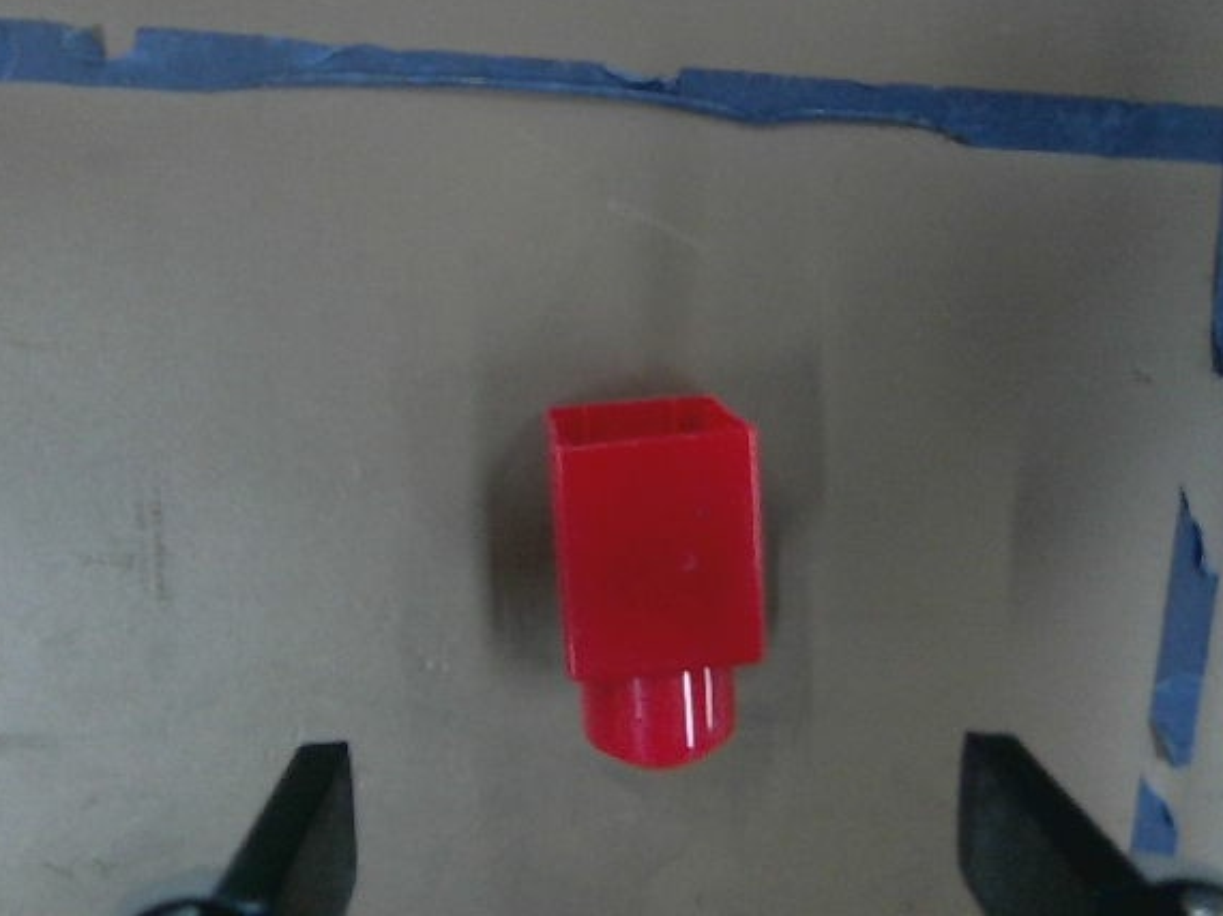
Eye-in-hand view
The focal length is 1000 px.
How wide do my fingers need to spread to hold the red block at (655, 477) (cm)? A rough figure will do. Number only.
3
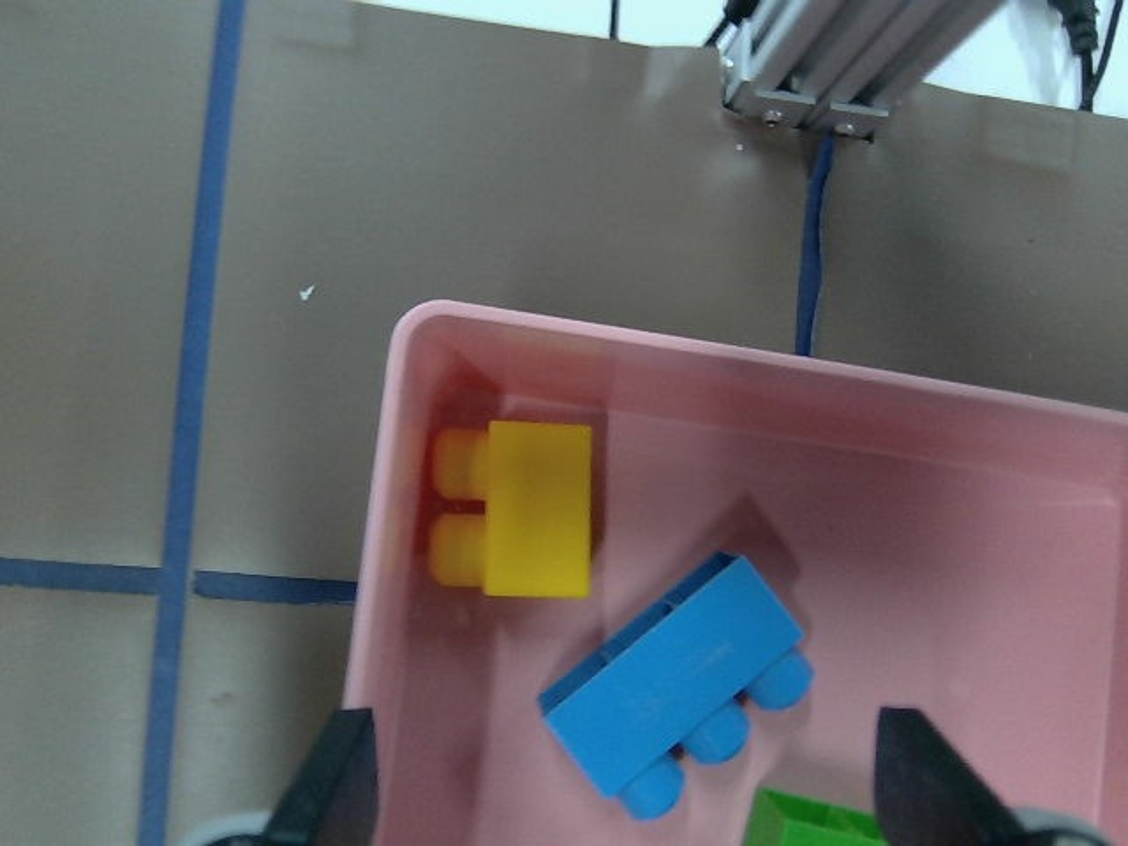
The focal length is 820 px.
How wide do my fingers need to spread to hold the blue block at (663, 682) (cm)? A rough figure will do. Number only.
6
